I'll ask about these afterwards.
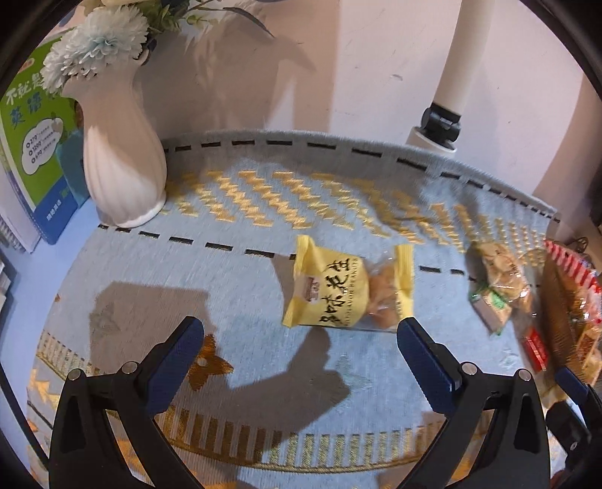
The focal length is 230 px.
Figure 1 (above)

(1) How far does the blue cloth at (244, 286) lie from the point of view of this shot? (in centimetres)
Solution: About 18.1 centimetres.
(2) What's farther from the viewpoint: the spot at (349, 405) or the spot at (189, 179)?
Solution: The spot at (189, 179) is the farther one.
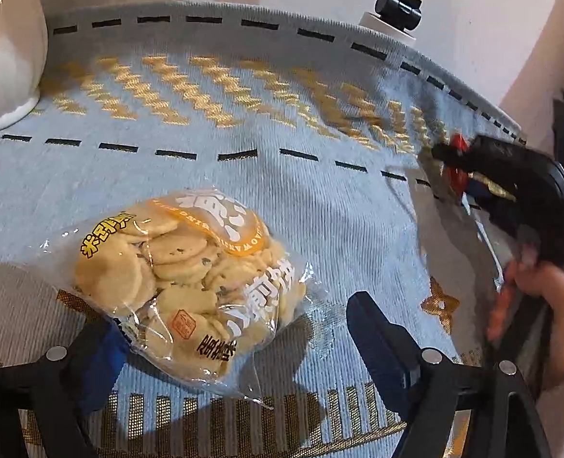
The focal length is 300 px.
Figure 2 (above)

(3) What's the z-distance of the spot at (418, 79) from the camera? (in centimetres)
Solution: I'd estimate 20.1 centimetres.
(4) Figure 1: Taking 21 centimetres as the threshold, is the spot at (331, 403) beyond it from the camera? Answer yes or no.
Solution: no
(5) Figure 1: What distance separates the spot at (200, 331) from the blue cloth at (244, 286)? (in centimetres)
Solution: Around 8.0 centimetres, point to point.
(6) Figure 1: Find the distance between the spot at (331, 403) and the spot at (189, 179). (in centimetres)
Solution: Best guess: 26.2 centimetres.
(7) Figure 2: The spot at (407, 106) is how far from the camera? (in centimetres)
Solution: 22.4 centimetres from the camera.
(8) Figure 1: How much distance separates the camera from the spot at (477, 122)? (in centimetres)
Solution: The spot at (477, 122) sits about 18.3 centimetres away.
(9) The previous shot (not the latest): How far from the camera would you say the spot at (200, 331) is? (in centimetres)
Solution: It's roughly 10.2 centimetres from the lens.
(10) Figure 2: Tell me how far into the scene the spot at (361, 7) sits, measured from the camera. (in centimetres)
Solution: The spot at (361, 7) sits about 22.0 centimetres away.
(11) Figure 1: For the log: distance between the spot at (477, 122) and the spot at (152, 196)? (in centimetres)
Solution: I get 37.9 centimetres.
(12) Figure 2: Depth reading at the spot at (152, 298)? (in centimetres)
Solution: Looks like 8.4 centimetres.
